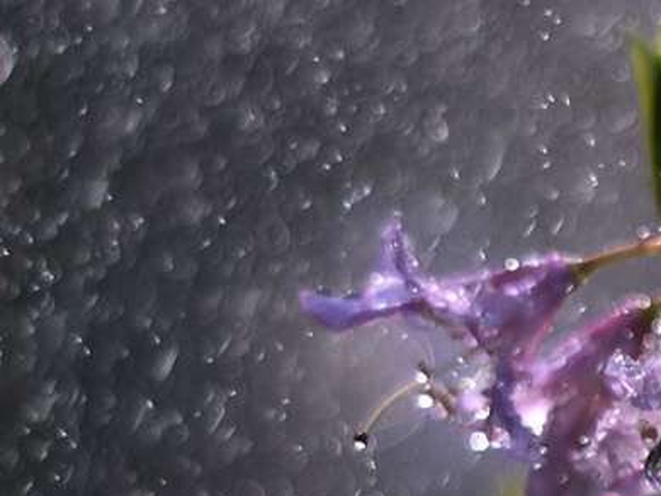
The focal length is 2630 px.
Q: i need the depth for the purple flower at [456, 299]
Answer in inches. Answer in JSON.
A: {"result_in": 8.7}
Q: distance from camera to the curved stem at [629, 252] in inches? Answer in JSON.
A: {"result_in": 8.7}
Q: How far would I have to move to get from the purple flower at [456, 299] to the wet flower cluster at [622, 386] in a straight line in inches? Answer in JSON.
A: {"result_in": 0.7}
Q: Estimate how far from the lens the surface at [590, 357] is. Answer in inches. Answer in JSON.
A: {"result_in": 8.7}
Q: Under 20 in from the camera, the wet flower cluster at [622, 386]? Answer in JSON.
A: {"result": true}
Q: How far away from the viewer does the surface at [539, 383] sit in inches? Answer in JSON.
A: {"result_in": 8.6}
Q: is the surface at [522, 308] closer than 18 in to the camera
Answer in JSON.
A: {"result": true}
